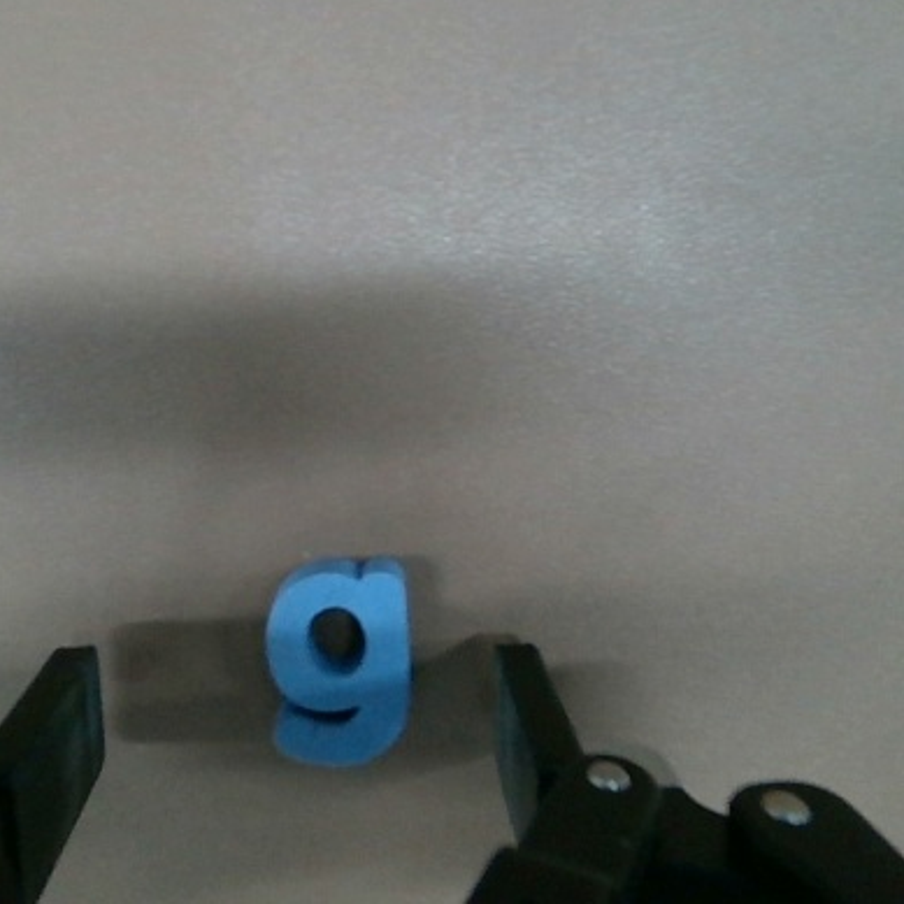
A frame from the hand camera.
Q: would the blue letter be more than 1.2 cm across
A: yes
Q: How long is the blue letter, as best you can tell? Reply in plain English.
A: Approximately 3.4 cm.
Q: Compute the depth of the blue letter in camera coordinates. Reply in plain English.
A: It's about 15.2 cm away.
